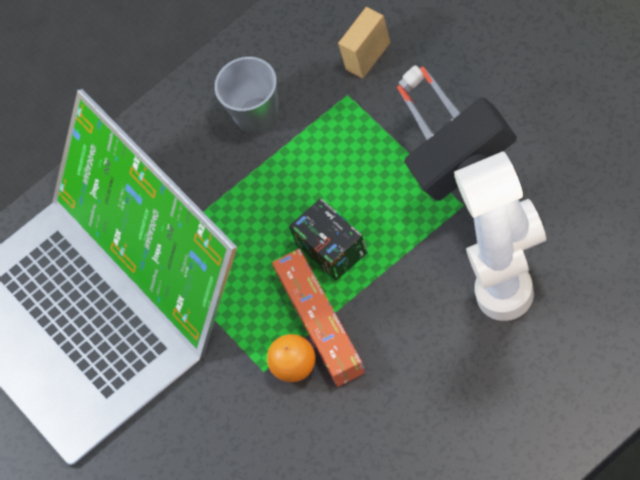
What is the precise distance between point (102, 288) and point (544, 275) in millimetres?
626

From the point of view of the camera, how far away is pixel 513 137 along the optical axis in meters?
3.218

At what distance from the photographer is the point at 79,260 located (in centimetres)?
339.6

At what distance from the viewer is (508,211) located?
2.972m

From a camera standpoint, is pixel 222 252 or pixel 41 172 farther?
pixel 41 172

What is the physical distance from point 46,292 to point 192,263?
0.266 metres

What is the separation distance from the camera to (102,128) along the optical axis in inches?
129.59

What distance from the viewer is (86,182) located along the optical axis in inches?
132.49

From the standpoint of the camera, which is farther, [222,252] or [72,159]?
[72,159]

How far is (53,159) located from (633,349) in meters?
1.507

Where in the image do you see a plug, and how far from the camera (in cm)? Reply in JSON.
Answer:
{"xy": [412, 78], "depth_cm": 329.9}

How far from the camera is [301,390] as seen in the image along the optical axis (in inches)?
128.21

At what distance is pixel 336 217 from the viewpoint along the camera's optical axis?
10.854 feet

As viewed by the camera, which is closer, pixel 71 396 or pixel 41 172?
pixel 71 396

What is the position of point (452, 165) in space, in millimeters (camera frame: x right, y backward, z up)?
(179, -3203, 101)

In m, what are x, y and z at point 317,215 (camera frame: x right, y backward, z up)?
(-0.003, -3.315, 0.034)

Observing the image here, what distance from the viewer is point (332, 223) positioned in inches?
130.11

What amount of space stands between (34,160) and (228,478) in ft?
4.300
